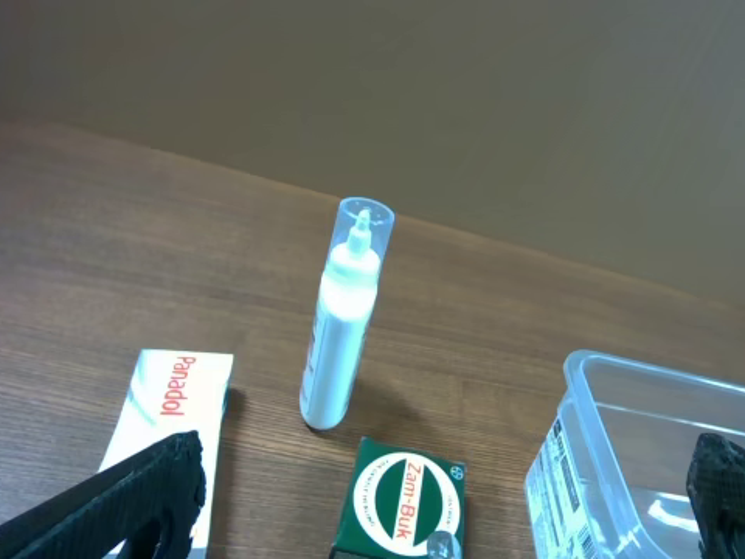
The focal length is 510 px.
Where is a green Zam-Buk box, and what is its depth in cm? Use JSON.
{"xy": [405, 502], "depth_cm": 25.2}
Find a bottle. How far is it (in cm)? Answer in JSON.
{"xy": [363, 224], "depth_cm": 25.6}
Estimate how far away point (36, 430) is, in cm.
25.2
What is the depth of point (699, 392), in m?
0.296
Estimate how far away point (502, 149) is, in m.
0.582
